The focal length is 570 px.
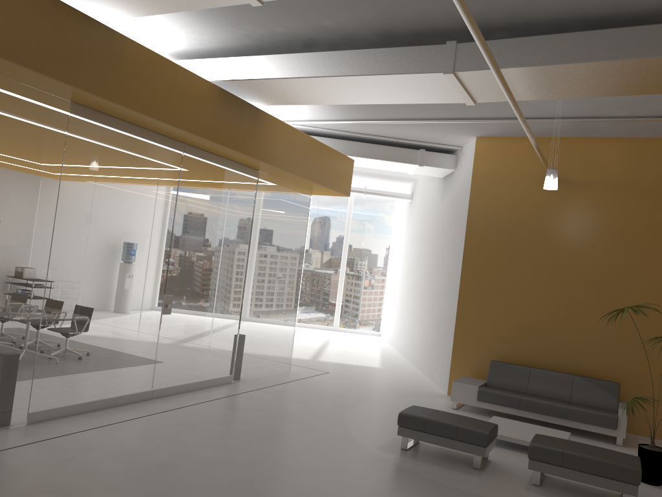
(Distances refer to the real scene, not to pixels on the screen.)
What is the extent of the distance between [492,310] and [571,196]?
2.25m

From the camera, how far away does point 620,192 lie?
29.3 ft

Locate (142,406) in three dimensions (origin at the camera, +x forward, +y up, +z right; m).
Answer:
(6.87, -1.89, -2.26)

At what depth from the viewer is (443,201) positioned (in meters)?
11.9

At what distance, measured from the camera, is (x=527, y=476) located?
6.01m

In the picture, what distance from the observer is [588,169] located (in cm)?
916

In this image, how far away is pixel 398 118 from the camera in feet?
30.9

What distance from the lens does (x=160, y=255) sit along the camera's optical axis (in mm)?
7189

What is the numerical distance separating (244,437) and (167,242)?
263cm

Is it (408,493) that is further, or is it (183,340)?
(183,340)

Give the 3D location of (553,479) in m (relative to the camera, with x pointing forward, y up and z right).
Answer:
(6.02, -2.42, 2.33)

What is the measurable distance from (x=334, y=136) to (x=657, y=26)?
22.7 ft

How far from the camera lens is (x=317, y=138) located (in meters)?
11.0

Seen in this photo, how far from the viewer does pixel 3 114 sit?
5.23 m

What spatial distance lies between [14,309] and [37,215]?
0.93 meters

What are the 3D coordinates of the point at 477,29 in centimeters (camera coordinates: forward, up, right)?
(420, 160, 107)

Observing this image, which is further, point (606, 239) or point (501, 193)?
point (501, 193)

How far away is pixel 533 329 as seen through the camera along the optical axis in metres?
9.33

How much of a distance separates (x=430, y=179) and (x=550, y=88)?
747cm

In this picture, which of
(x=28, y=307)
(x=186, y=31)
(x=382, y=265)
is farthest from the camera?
(x=382, y=265)

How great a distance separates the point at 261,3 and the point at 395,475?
451 centimetres

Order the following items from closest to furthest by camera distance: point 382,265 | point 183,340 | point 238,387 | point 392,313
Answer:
1. point 183,340
2. point 238,387
3. point 392,313
4. point 382,265

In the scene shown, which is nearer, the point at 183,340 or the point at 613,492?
the point at 613,492
